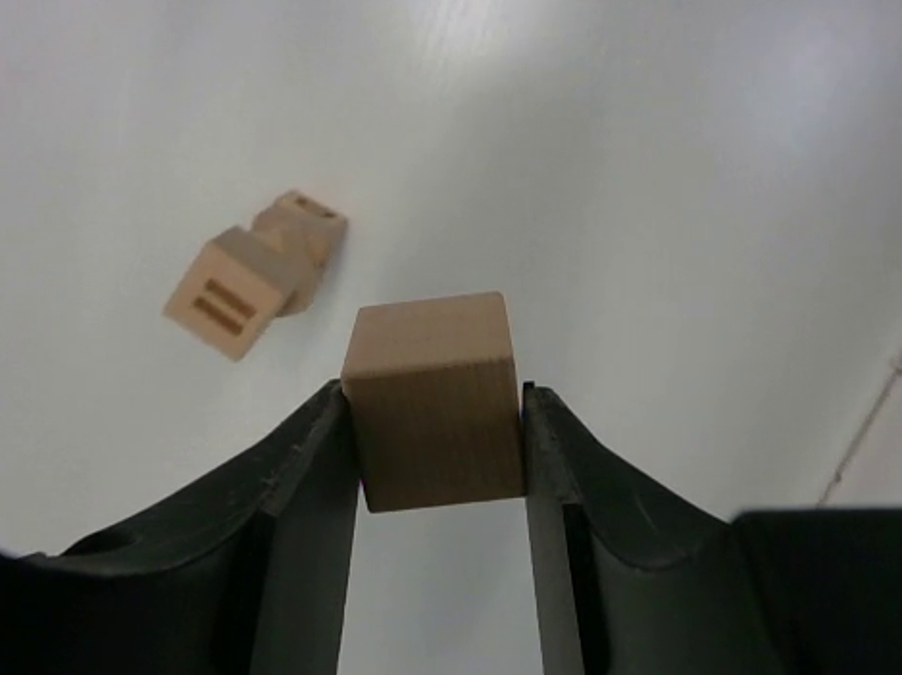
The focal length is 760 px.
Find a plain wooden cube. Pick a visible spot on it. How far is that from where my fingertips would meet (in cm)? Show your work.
Where the fingertips would meet: at (440, 396), depth ~ 14.9 cm
Plain wooden cube: at (431, 383), depth ~ 13.0 cm
Forward = object depth - fingertip depth = 13.0 - 14.9 = -1.9 cm
Right of the fingertips ~ -0.1 cm
Down from the fingertips ~ -0.5 cm
Total distance = sqrt(forward**2 + right**2 + down**2) = sqrt((-1.9)**2 + (-0.1)**2 + (-0.5)**2) = 2.0 cm
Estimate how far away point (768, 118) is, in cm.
33.5
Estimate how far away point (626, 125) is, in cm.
33.8
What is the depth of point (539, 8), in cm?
32.4
